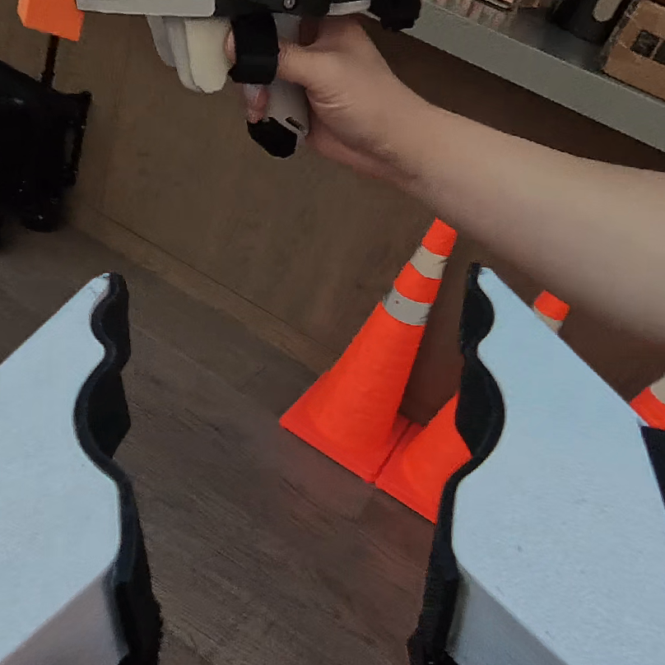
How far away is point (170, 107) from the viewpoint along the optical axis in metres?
1.867

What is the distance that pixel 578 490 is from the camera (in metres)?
0.082

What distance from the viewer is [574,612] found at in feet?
0.224

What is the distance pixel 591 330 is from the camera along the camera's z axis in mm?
1633

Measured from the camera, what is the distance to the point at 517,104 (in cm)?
149.7

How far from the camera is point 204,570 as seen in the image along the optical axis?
1357 mm

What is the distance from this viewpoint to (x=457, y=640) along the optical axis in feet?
0.241

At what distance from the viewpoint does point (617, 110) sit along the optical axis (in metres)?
1.171
